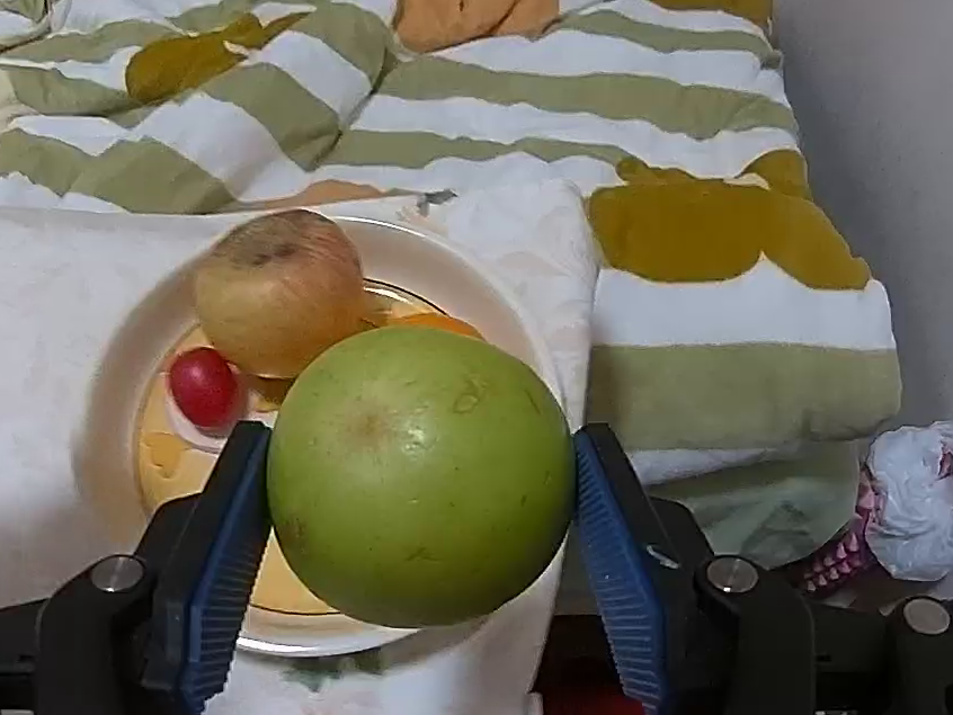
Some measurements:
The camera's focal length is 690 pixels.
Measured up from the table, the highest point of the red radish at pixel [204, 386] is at 3.2 cm.
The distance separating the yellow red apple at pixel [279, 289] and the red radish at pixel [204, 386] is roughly 5.7 cm.
